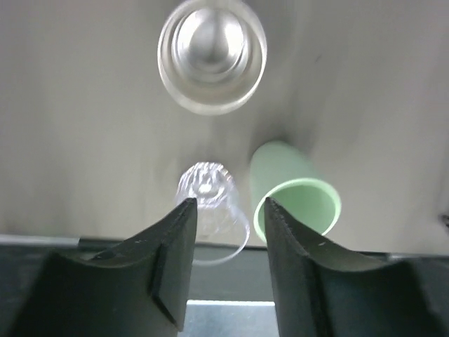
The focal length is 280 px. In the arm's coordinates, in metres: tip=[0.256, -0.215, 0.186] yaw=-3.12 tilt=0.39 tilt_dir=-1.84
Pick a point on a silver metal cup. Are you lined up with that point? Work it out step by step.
Silver metal cup: pixel (211, 56)
Where the gripper would land: (213, 111)
Error right in the image ≈ 0.000 m
Error up in the image ≈ 0.057 m
Image right, in the arm's axes = (cos(yaw), sin(yaw)) = (cos(-3.12), sin(-3.12)) = (-1.000, -0.022)
Image up, in the arm's axes = (-sin(yaw), cos(yaw)) = (0.022, -1.000)
Move = error right · image right + error up · image up = 0.000 · (-1.000, -0.022) + 0.057 · (0.022, -1.000) = (0.001, -0.057) m
Goal = tip + move = (0.256, -0.215) + (0.001, -0.057) = (0.257, -0.272) m
Length of the move = √(0.001² + (-0.057)²) = 0.057 m
Lined up (within 0.02 m)? 0.057 ≥ 0.02, so no
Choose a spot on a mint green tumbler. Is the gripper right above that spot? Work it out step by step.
Mint green tumbler: pixel (298, 201)
Where the gripper would land: (213, 111)
Error right in the image ≈ 0.087 m
Error up in the image ≈ -0.090 m
Image right, in the arm's axes = (cos(yaw), sin(yaw)) = (cos(-3.12), sin(-3.12)) = (-1.000, -0.022)
Image up, in the arm's axes = (-sin(yaw), cos(yaw)) = (0.022, -1.000)
Move = error right · image right + error up · image up = 0.087 · (-1.000, -0.022) + (-0.090) · (0.022, -1.000) = (-0.089, 0.088) m
Goal = tip + move = (0.256, -0.215) + (-0.089, 0.088) = (0.167, -0.127) m
Length of the move = √((-0.089)² + 0.088²) = 0.125 m
Lined up (within 0.02 m)? 0.125 ≥ 0.02, so no
